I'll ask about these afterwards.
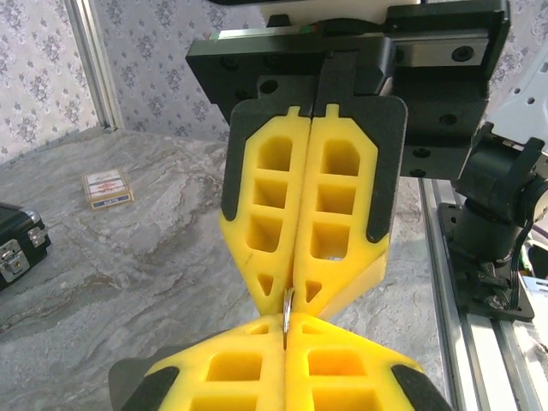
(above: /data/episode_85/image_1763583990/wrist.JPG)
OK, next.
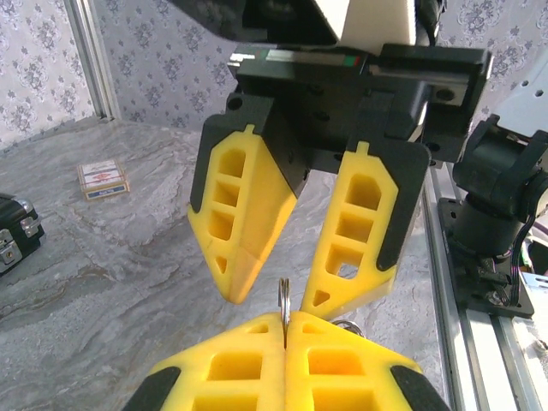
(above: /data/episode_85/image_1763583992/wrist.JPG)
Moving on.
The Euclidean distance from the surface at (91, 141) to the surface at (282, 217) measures 61.1 cm.
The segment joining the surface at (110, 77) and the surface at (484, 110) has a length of 79.5 cm.
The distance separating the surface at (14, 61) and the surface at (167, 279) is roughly 56.2 cm.
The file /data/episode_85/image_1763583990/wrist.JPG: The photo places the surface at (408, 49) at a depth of 10.4 cm.
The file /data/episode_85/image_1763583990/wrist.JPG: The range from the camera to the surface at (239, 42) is 11.3 cm.
